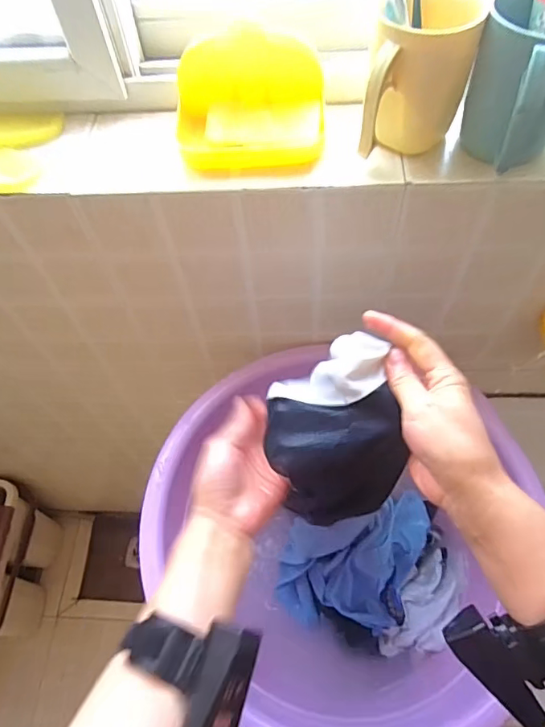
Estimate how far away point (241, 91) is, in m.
0.39
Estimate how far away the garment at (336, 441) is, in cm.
40.6
